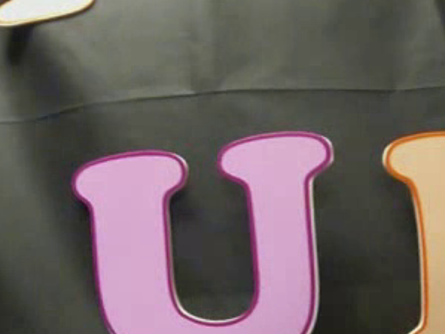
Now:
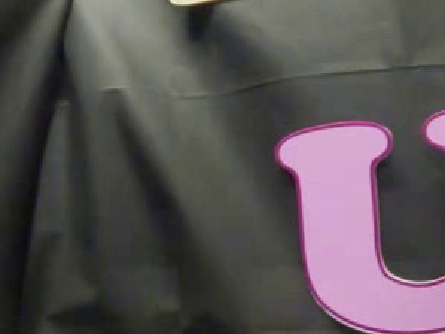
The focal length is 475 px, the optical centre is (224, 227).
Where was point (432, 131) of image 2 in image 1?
[227, 162]
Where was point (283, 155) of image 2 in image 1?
[79, 185]
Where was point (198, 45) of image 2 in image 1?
[14, 68]
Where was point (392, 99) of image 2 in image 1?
[193, 126]
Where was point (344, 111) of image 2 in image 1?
[142, 139]
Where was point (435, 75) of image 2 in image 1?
[243, 100]
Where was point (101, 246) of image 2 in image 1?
out of view
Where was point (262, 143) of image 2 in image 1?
[61, 172]
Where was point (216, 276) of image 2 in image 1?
[12, 310]
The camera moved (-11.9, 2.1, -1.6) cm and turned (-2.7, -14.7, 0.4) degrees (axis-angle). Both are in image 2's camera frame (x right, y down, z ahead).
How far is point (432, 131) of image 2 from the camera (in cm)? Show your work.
In image 1: (227, 162)
Lens distortion: too large to triangulate
Depth ~ 55.8 cm
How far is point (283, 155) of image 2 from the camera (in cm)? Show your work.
In image 1: (79, 185)
Lens distortion: too large to triangulate
Depth ~ 65.8 cm
